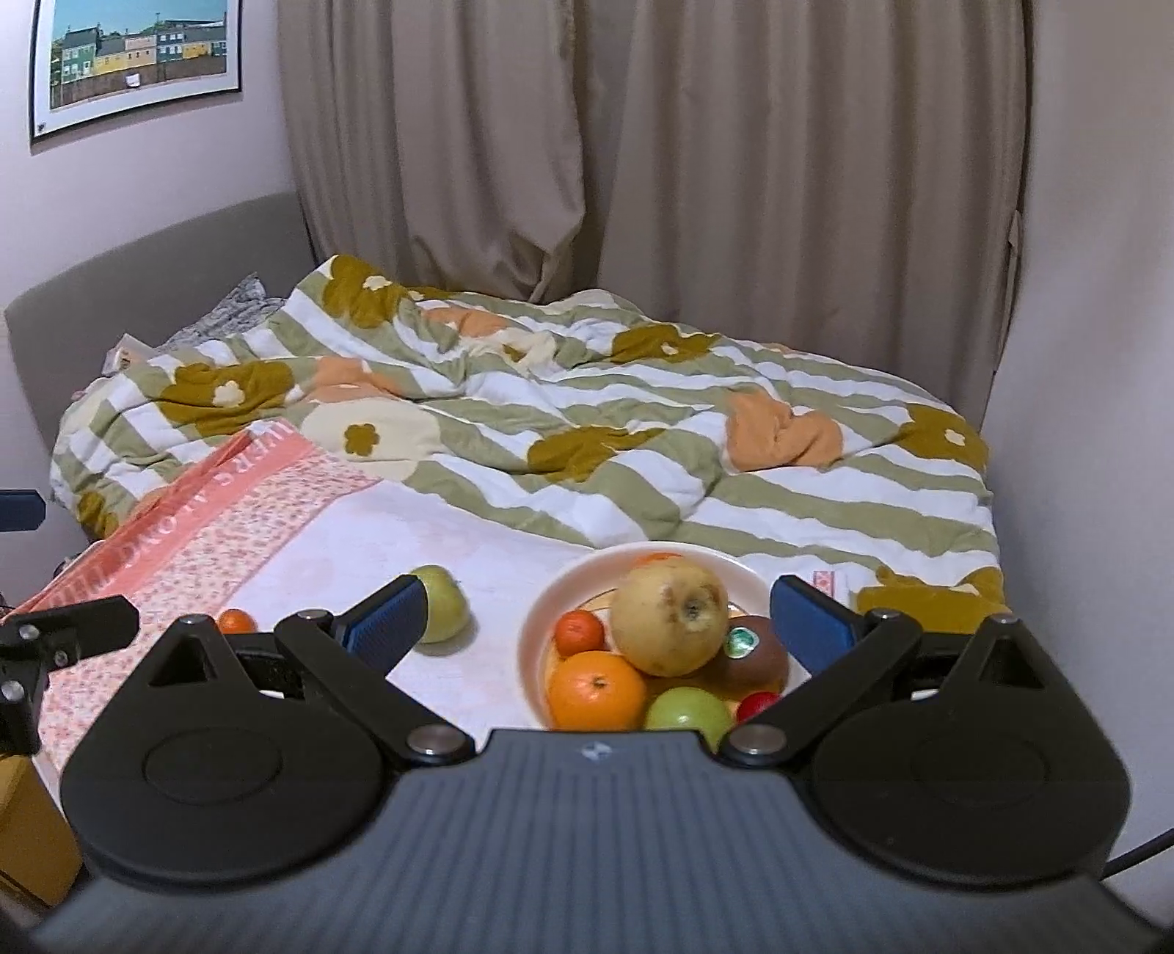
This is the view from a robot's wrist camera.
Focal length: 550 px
(1) To slide the brown kiwi away from the small mandarin @ (578,633), which way do I push it, right or left, from the camera's view?
Solution: right
(2) In a mirror-image copy of this photo, is the small mandarin @ (578,633) to the right or left of the brown kiwi?
Solution: right
